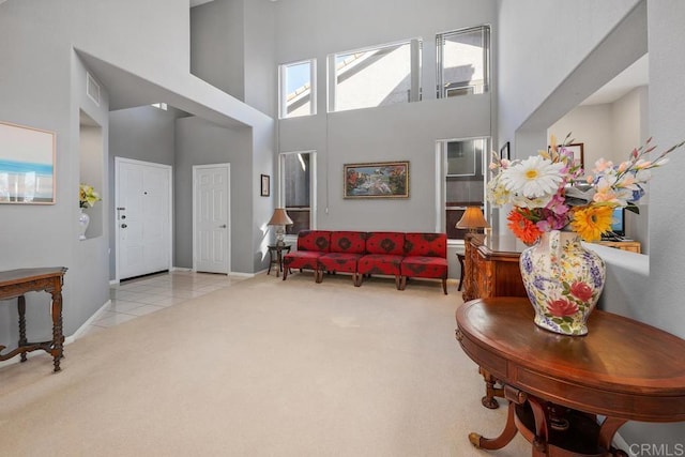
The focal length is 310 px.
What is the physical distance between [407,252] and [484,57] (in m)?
3.53

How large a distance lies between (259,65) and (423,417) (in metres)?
6.36

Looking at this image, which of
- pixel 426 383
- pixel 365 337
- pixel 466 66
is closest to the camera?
pixel 426 383

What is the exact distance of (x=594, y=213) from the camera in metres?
1.05

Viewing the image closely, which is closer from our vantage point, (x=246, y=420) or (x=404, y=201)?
(x=246, y=420)

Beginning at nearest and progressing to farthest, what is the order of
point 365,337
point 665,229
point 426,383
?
point 665,229
point 426,383
point 365,337

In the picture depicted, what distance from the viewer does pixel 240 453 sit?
153cm

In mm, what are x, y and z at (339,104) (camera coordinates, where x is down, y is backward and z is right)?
(-2451, -6121, -53)

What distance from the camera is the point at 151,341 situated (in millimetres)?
2830

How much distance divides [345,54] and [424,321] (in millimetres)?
5196

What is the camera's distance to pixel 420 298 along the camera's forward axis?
4340mm

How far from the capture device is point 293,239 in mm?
6352

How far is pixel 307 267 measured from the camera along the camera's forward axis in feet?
17.4

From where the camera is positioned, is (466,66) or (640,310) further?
(466,66)

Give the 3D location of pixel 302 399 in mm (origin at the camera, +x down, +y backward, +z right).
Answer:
(1088, -1971, -255)

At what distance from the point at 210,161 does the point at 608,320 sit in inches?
247

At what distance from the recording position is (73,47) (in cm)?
285

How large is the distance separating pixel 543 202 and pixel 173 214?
264 inches

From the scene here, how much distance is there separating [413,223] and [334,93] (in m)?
3.00

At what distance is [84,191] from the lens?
3258mm

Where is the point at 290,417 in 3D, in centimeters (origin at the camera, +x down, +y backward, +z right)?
(110, -179, -30)

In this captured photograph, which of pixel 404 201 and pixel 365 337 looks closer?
pixel 365 337

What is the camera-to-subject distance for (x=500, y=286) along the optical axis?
73.5 inches
